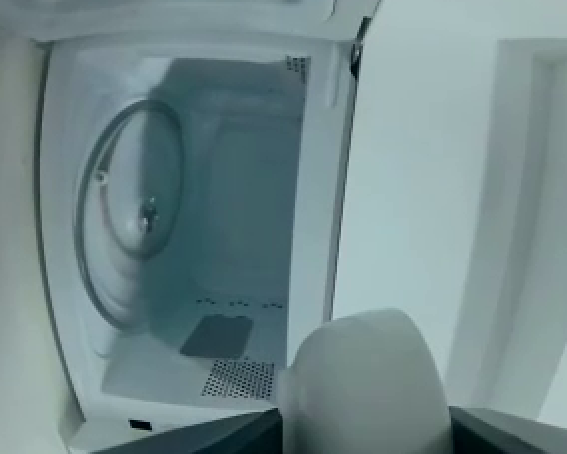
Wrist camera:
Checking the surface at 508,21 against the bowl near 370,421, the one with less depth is the bowl near 370,421.
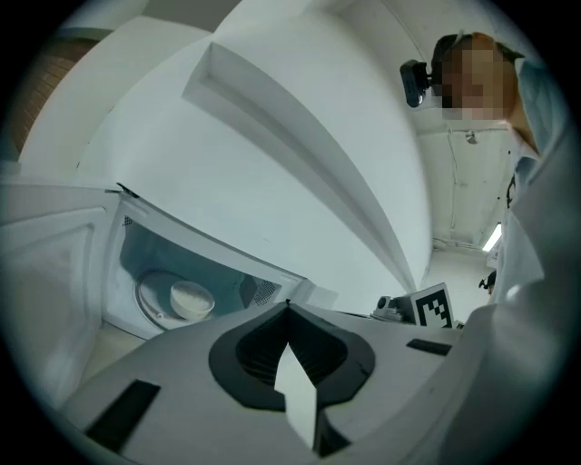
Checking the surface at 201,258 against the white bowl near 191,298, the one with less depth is the white bowl near 191,298.
